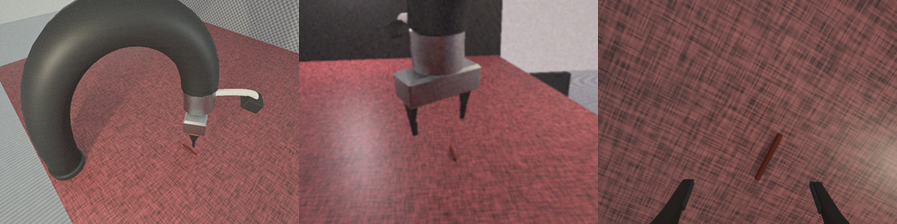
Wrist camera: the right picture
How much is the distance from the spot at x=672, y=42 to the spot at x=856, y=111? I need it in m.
0.171 m

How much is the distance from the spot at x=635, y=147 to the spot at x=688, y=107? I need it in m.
0.060 m

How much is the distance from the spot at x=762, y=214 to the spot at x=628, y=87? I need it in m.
0.172 m

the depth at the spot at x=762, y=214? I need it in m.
0.213 m

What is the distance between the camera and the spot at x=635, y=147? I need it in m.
0.189 m

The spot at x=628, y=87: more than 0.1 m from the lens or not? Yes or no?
Yes

